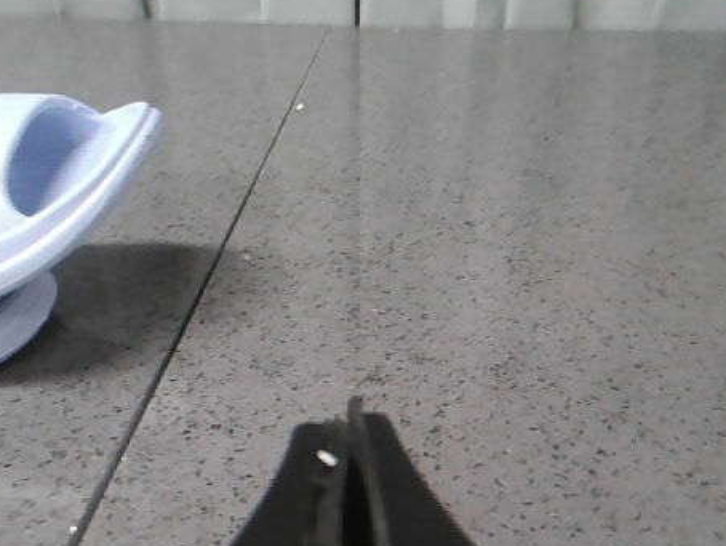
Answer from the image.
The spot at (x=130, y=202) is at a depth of 17.0 in.
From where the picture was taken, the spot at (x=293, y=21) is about 28.7 in away.
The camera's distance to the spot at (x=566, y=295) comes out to 14.1 in.
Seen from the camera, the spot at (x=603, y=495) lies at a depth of 10.2 in.
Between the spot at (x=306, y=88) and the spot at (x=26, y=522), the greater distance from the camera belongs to the spot at (x=306, y=88).
